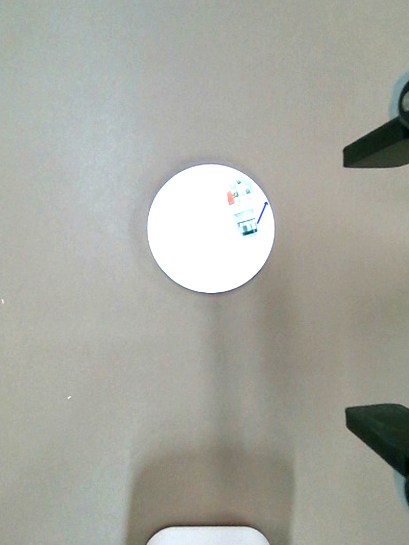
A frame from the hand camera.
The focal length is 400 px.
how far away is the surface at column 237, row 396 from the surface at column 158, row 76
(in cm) 48.9
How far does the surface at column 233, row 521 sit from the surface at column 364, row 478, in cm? 22.2
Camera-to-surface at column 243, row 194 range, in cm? 57.3
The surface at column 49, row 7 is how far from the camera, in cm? 54.8
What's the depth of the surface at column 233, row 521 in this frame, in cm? 63.4
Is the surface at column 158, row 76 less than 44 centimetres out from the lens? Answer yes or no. no
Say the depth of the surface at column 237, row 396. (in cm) 62.2
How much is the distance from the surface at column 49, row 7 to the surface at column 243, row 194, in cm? 37.6
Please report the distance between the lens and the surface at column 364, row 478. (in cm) 65.7
